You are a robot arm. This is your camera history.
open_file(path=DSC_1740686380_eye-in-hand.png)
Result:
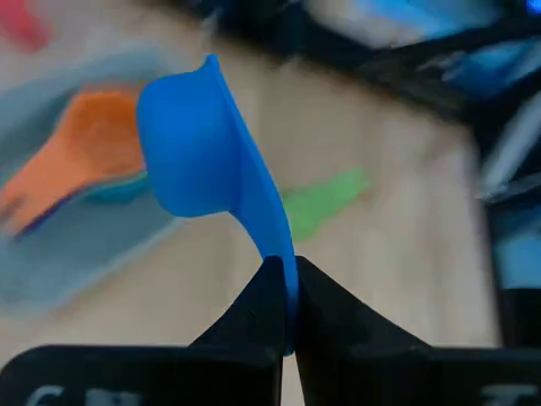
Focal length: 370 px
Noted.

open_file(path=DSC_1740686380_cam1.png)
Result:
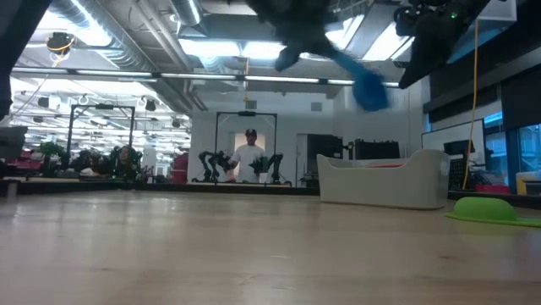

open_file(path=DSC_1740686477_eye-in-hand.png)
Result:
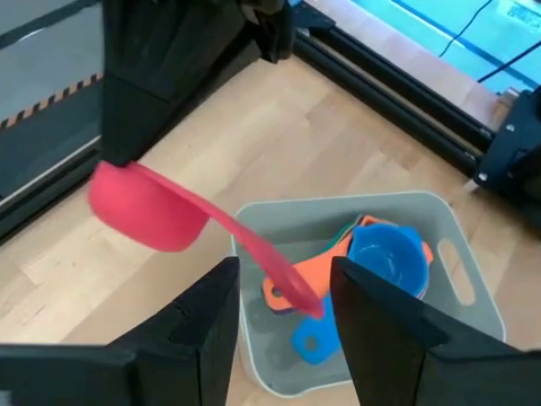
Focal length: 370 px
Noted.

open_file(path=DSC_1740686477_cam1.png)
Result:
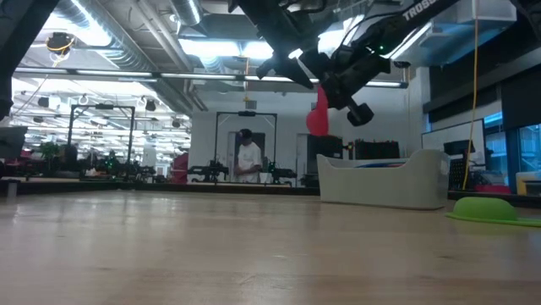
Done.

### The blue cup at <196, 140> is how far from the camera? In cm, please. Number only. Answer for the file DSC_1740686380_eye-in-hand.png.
12.9

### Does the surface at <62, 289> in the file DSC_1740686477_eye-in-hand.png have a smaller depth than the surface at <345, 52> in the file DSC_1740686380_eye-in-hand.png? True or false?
True

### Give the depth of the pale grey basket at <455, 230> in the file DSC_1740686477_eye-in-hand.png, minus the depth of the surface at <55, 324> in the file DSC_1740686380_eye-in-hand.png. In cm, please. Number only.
5.5

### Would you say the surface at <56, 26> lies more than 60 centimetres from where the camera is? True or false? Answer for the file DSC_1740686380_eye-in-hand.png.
False

